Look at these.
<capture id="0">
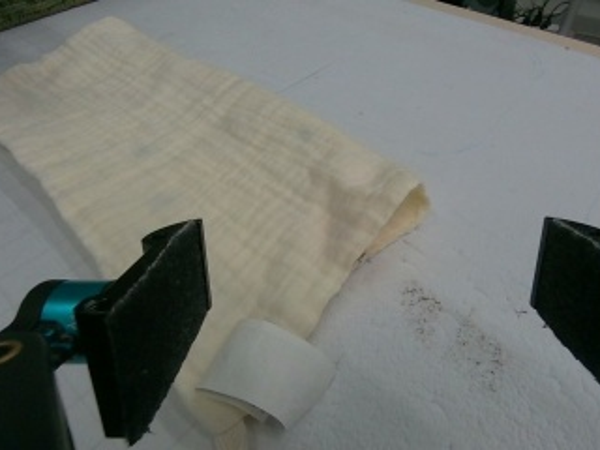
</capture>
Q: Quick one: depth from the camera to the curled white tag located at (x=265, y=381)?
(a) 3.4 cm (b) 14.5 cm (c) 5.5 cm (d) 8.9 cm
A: b
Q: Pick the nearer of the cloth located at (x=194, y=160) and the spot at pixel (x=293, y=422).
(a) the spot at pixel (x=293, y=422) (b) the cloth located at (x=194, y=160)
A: a
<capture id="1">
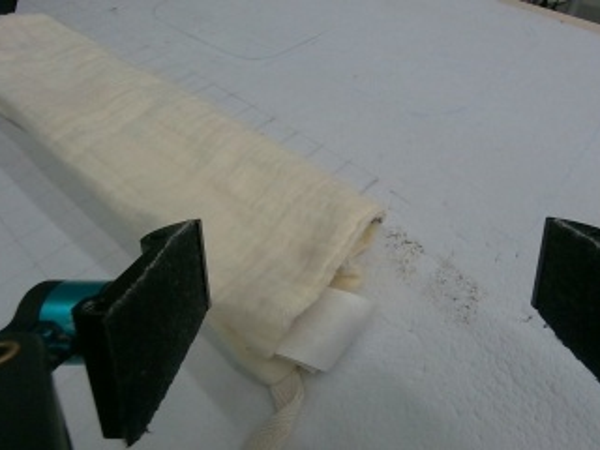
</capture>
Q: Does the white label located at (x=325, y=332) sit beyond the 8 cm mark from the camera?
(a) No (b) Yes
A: b
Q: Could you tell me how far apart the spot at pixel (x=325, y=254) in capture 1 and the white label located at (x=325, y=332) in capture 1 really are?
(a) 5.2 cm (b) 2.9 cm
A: b
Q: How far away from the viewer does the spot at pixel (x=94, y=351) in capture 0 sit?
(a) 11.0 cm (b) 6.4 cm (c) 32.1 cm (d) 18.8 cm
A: b
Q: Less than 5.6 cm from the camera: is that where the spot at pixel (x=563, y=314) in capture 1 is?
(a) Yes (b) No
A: b
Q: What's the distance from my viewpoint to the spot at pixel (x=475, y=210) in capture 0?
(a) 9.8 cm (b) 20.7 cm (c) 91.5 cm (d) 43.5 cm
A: b
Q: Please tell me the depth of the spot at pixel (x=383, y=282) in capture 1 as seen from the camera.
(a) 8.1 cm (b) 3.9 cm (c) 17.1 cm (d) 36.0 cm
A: c
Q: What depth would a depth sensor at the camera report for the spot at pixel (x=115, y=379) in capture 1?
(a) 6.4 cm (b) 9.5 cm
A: a
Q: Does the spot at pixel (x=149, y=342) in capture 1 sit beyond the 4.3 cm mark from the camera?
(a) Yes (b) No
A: a
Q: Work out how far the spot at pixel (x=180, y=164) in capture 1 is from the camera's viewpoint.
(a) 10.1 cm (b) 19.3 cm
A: b
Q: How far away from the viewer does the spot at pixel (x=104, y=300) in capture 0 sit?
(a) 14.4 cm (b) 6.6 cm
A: b
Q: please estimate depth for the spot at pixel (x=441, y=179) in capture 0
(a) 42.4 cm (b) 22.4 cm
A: b
